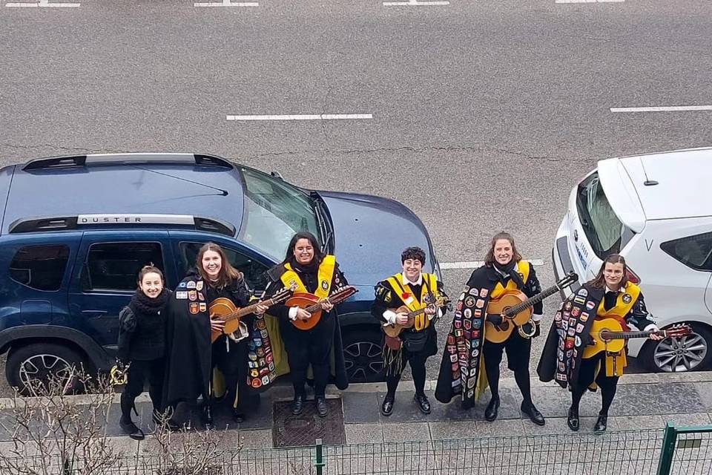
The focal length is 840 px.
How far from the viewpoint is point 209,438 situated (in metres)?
5.23

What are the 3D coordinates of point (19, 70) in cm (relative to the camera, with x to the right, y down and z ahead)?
(-518, -256, 1298)

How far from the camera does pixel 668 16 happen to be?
15.4m

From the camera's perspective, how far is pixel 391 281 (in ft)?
21.6

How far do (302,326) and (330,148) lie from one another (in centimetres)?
523

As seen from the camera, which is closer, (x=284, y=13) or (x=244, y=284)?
(x=244, y=284)

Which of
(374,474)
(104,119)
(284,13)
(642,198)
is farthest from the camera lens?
(284,13)

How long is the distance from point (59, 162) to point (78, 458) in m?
3.72

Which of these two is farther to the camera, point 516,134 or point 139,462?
point 516,134

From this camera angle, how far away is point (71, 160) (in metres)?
7.71

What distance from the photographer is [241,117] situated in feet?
39.6

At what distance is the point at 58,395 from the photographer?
489cm

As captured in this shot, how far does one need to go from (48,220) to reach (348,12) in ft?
30.9

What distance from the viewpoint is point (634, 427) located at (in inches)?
281

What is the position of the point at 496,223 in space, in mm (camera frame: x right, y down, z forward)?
(1694, -174, 10164)

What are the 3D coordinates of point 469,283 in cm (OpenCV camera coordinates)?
(88, 36, 659)

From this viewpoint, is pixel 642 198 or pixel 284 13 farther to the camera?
pixel 284 13

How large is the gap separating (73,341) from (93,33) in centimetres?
846

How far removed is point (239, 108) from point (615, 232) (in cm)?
644

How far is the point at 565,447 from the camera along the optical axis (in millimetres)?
6715

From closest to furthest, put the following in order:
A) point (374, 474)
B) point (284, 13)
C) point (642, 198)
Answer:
point (374, 474) → point (642, 198) → point (284, 13)

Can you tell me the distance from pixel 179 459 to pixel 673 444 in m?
3.39

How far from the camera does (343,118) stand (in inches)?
478
